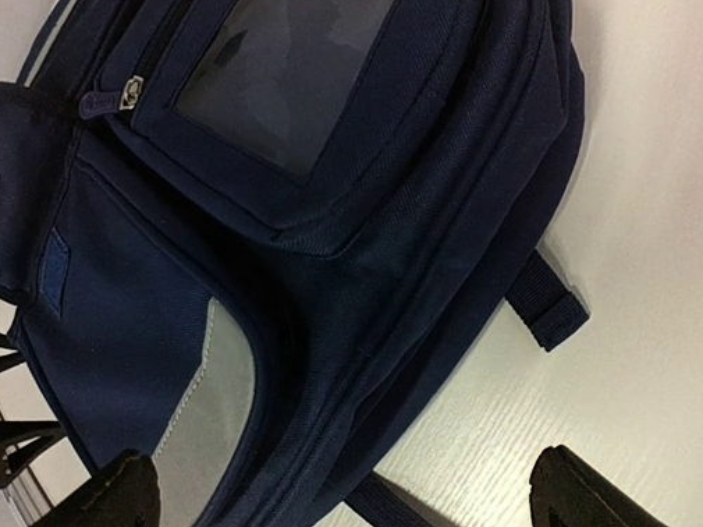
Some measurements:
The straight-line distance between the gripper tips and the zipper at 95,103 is 19.5 centimeters.
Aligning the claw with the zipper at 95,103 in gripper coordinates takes 12.0 centimeters left and 5.5 centimeters up.
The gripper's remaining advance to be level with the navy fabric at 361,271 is 6.4 centimeters.
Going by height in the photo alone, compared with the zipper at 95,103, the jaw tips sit lower.
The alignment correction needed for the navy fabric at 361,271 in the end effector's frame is 0.2 centimeters right and 1.4 centimeters up.
